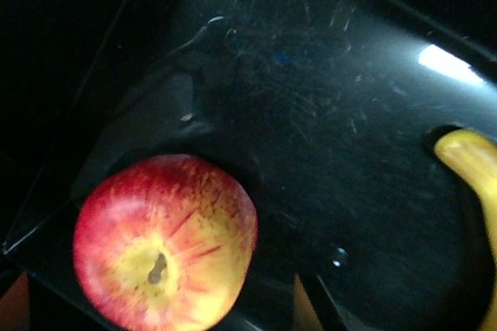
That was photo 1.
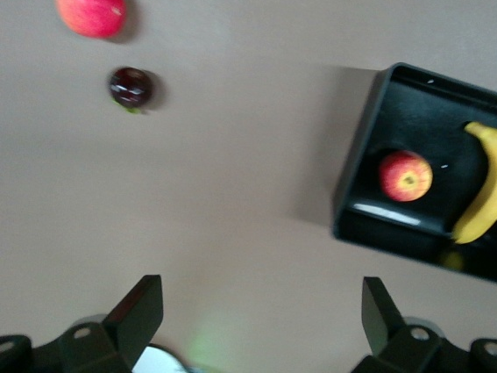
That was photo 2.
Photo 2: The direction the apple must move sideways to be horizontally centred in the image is left.
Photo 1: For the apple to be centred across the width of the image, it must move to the right.
